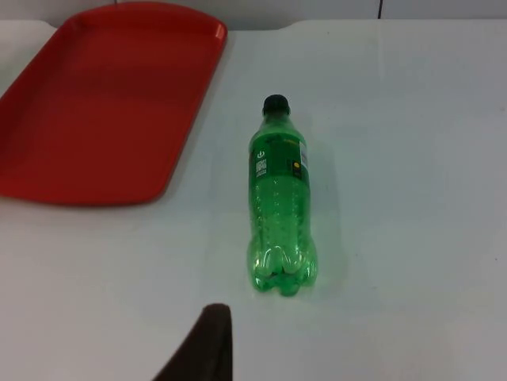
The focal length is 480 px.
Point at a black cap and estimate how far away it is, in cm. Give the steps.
Location: (275, 103)
Endpoints: (264, 104), (287, 104)
Size in the image = 287 - 264 = 23 px
Actual size ~ 2.7 cm
Depth = focal length * actual size / size in the image = 480 * 2.7 / 23 = 56.3 cm
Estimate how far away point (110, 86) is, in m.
0.651
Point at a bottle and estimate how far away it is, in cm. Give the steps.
Location: (282, 255)
Endpoints: (249, 195), (309, 195)
Size in the image = 309 - 249 = 60 px
Actual size ~ 5.7 cm
Depth = focal length * actual size / size in the image = 480 * 5.7 / 60 = 45.6 cm
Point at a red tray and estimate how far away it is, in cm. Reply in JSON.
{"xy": [97, 115], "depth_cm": 61.4}
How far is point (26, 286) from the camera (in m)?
0.460
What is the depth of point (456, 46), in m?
0.661
